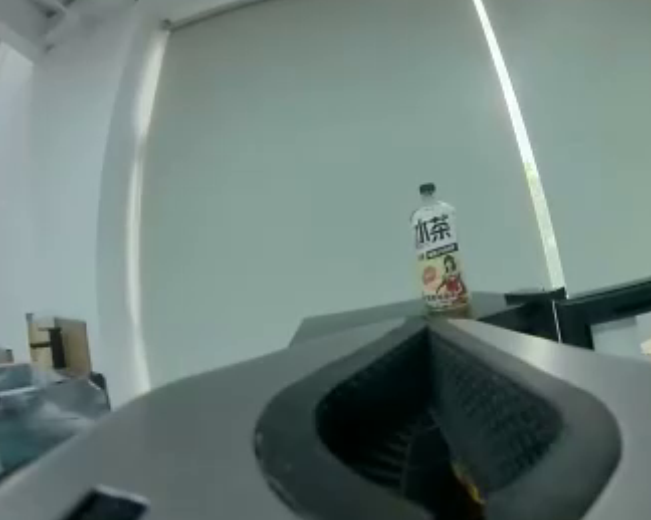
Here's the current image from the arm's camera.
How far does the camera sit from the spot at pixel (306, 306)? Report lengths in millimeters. 1263 mm from the camera.
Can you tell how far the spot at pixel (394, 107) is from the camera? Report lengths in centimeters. Its depth is about 113.0 cm.
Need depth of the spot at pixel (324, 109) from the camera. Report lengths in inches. Around 48.7 in.
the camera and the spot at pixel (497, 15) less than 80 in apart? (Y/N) Y.
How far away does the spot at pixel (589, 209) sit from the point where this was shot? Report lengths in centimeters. 88.1 cm, roughly.
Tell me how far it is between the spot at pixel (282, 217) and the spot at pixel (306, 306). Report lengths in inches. Just about 14.5 in.
